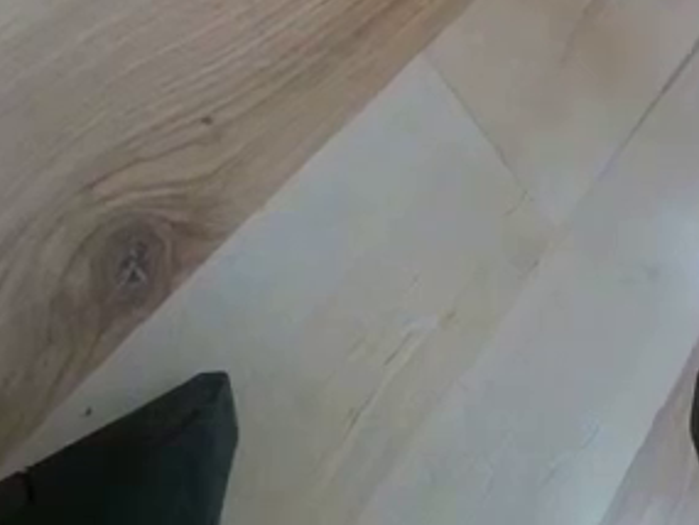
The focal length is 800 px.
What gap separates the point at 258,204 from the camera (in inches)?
4.61

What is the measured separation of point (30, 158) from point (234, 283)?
0.102ft

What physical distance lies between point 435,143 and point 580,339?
0.047 meters

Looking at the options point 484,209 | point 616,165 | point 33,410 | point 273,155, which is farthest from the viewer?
point 616,165

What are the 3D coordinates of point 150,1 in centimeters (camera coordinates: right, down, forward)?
(-2.8, -3.7, 11.2)

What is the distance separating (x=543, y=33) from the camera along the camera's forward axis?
154 mm

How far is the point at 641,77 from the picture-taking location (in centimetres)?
16.9

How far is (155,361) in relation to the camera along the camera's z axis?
106mm

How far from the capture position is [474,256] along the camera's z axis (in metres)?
0.138

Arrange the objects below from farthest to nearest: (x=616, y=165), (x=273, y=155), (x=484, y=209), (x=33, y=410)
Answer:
(x=616, y=165) > (x=484, y=209) > (x=273, y=155) > (x=33, y=410)

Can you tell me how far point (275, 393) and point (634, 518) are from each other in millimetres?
81

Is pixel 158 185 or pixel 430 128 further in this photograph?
pixel 430 128

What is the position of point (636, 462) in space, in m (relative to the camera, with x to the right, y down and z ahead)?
(0.056, 0.039, 0.153)

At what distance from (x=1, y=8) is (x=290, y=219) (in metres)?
0.047

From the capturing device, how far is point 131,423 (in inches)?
3.51

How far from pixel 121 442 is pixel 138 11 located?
61 mm

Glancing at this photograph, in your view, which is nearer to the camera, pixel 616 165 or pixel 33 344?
pixel 33 344

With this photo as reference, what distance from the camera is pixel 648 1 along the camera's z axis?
17.4 centimetres

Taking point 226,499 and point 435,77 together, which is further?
point 435,77

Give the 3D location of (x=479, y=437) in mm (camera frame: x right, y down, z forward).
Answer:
(22, 30, 133)

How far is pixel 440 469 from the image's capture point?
12.8 cm

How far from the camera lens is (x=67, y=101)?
0.343 feet

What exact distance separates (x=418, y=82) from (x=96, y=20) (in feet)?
0.176
